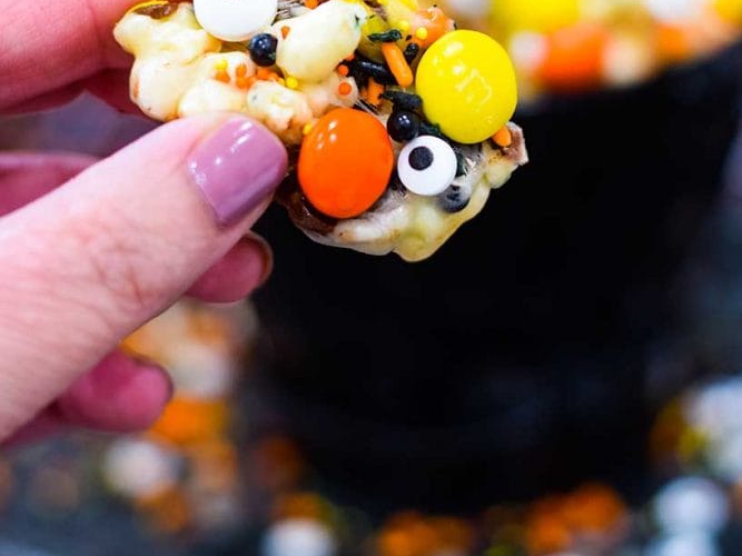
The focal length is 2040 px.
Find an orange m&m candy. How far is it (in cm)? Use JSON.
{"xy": [345, 164], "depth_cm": 24.6}
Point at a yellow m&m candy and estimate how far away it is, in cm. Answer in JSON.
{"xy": [466, 86], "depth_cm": 25.1}
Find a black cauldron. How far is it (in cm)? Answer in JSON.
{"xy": [511, 309], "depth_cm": 36.2}
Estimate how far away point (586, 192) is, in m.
0.349
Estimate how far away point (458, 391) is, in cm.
38.0
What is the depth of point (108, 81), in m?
0.306
